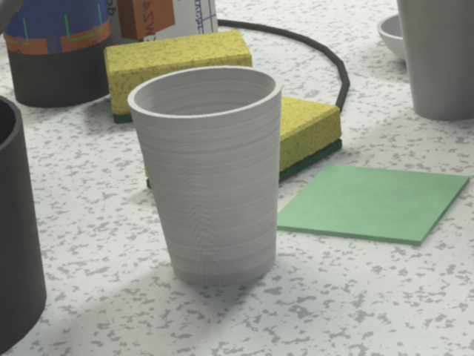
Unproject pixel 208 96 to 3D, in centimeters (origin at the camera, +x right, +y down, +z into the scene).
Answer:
(-1.5, -4.2, 70.5)

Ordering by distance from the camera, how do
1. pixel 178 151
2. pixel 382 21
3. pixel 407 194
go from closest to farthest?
pixel 178 151 < pixel 407 194 < pixel 382 21

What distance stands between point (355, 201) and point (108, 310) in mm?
163

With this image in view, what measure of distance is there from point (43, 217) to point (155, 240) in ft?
0.27

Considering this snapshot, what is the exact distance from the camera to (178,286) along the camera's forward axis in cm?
68.5

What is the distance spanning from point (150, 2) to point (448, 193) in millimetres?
338

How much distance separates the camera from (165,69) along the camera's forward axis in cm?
90.8

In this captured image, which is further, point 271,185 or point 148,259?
point 148,259

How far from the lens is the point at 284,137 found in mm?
790

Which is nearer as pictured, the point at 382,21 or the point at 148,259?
the point at 148,259

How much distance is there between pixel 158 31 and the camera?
39.86 inches

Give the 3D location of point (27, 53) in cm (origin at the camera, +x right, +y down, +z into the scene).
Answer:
(-14.7, -8.7, 95.2)

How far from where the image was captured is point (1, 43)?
3.714 ft

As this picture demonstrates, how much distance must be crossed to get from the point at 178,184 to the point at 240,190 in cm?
3.0

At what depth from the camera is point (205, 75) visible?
0.70 m

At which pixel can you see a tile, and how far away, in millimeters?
(372, 204), 747 millimeters

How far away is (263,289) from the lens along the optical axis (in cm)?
67.2

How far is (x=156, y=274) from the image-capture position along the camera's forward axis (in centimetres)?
70.0
